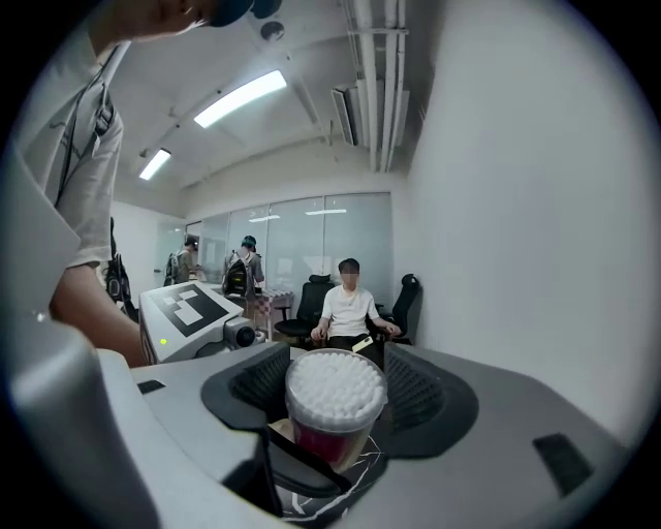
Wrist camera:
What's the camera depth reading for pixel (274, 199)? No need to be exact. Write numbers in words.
two hundred ninety-two centimetres
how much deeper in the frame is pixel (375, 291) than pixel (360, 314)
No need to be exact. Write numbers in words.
one hundred two centimetres
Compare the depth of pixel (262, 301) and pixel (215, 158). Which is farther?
pixel (215, 158)
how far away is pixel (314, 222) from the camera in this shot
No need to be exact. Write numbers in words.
two hundred seventy-three centimetres
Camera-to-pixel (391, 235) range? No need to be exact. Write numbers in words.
two hundred forty-three centimetres
